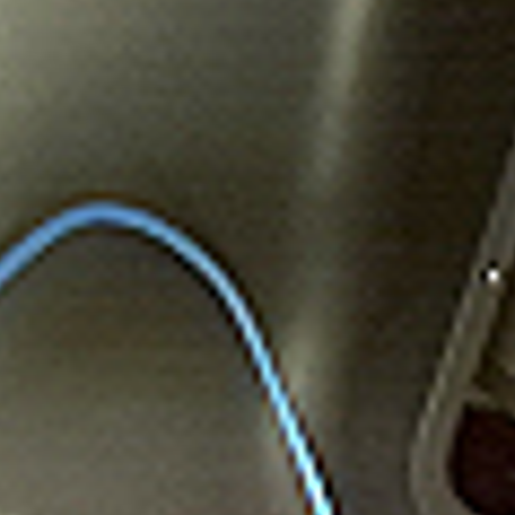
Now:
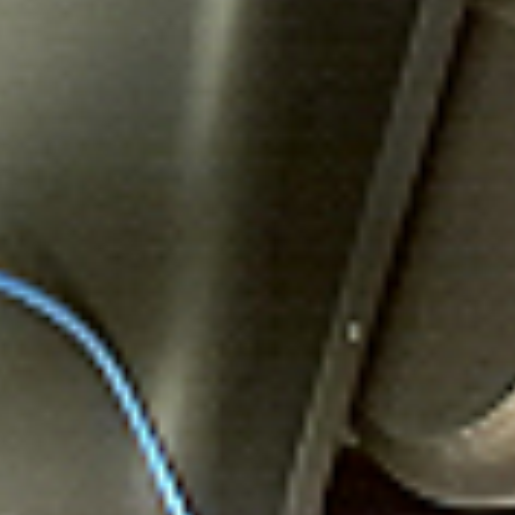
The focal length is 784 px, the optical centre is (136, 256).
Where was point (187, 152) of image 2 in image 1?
[323, 100]
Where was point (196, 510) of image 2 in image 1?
[318, 449]
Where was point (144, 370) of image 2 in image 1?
[274, 313]
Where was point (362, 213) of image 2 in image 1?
[507, 157]
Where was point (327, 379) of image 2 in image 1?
[466, 318]
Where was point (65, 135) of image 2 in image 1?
[207, 82]
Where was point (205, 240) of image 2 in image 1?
[338, 186]
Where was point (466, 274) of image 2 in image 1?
out of view
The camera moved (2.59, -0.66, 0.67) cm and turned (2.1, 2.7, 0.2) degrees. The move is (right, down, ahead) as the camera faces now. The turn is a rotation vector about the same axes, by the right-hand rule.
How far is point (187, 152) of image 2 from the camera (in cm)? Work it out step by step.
In image 1: (323, 100)
Lens distortion: small
Corrected for the turn = (323, 100) rotated by (-2.1, -2.7, -0.2) degrees = (283, 130)
Shift in x = 283 - 187 = 96 px
Pixels from centre = 283 - 136 = 147 px
Depth = (focal length · move right - pixels from centre · move ahead) / shift = (784 · 2.59 - 147 · 0.67) / 96 = (2030.56 - 98.49) / 96 = 1932.07 / 96 = 20.1 cm
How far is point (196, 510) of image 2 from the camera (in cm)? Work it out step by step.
In image 1: (318, 449)
Lens distortion: small
Corrected for the turn = (318, 449) rotated by (-2.1, -2.7, -0.2) degrees = (282, 477)
Shift in x = 282 - 196 = 86 px
Pixels from centre = 282 - 136 = 146 px
Depth = (focal length · move right - pixels from centre · move ahead) / shift = (784 · 2.59 - 146 · 0.67) / 86 = (2030.56 - 97.82) / 86 = 1932.74 / 86 = 22.5 cm
